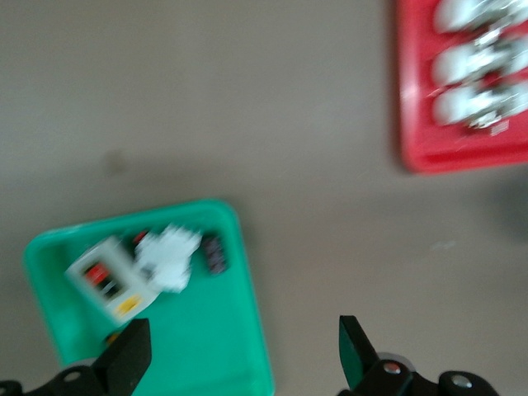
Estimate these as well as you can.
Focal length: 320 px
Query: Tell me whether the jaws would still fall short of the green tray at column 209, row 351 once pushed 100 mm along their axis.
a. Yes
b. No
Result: a
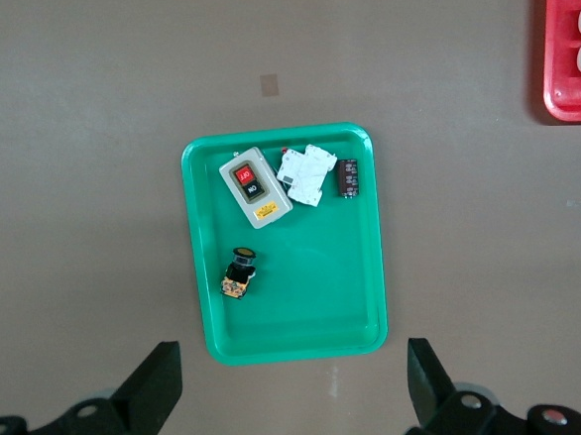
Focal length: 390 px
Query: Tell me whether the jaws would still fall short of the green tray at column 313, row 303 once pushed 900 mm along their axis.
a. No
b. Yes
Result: a
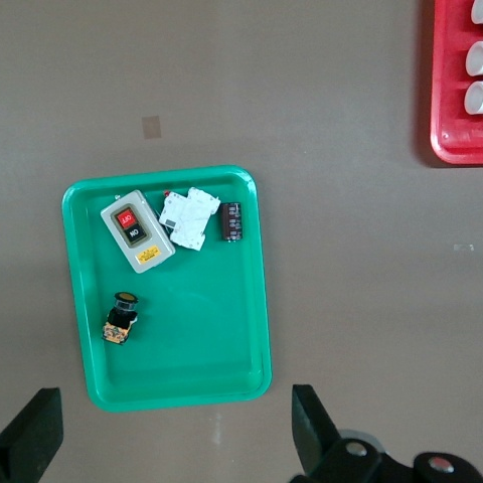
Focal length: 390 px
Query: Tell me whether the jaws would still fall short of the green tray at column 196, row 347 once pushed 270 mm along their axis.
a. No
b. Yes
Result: b
